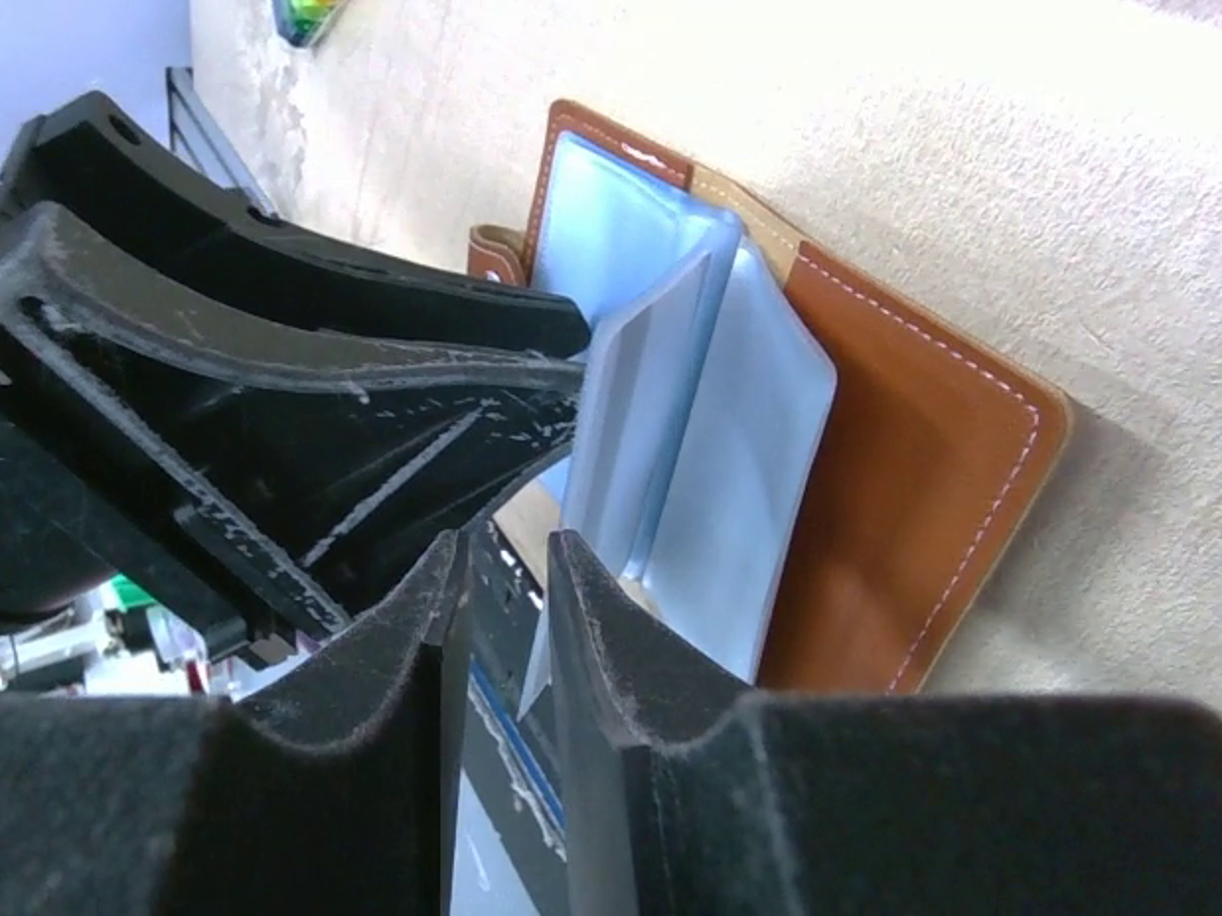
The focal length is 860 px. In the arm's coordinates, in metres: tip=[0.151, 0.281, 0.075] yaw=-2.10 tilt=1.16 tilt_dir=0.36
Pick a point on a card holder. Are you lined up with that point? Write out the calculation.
Card holder: at (946, 433)
Going straight down, the gripper lands at: (742, 494)
Error right in the picture ≈ 0.037 m
Error up in the picture ≈ 0.020 m
Picture right, in the arm's axes = (cos(yaw), sin(yaw)) = (cos(-2.10), sin(-2.10)) = (-0.505, -0.863)
Picture up, in the arm's axes = (-sin(yaw), cos(yaw)) = (0.863, -0.505)
Move = error right × picture right + error up × picture up = 0.037 × (-0.505, -0.863) + 0.020 × (0.863, -0.505) = (-0.001, -0.042) m
New position = tip + move = (0.151, 0.281) + (-0.001, -0.042) = (0.150, 0.239) m
Distance to move = √((-0.001)² + (-0.042)²) = 0.042 m
Lined up (within 0.02 m)? 0.042 ≥ 0.02, so no
